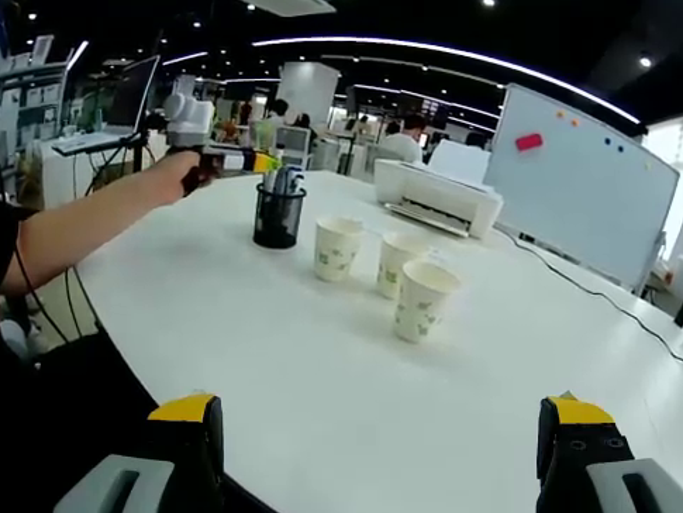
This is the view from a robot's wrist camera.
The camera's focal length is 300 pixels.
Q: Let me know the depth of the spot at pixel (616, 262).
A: 34.0 in
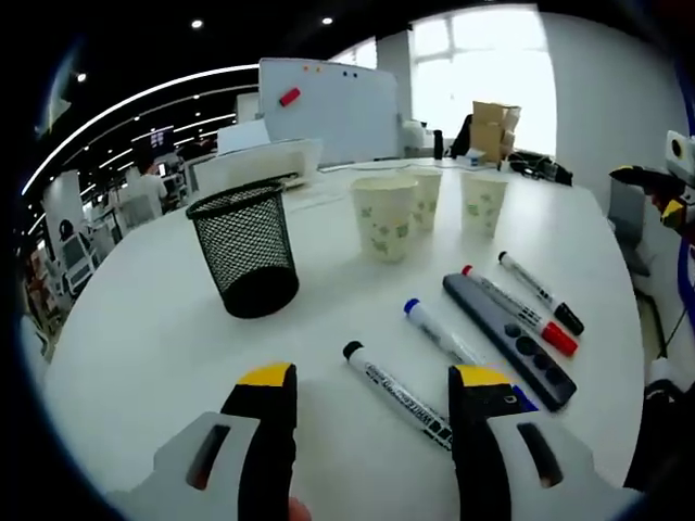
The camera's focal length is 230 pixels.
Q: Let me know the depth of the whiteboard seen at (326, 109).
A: 38.3 in
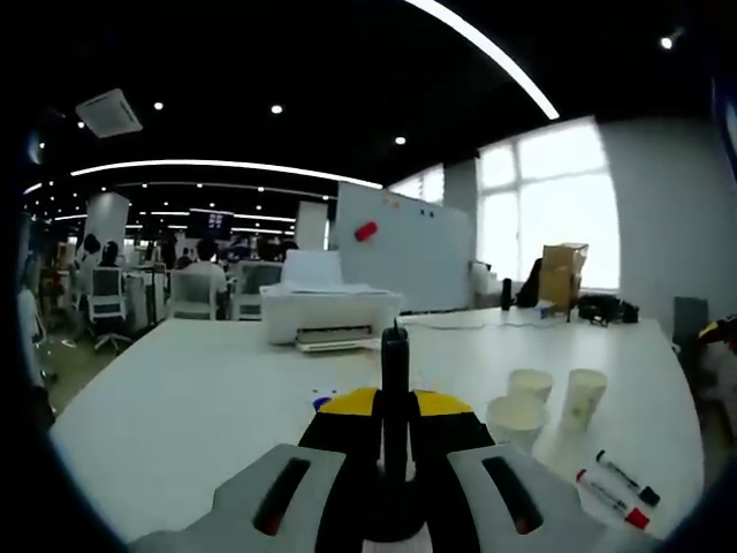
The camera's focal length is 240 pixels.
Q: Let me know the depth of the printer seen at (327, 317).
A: 26.7 in
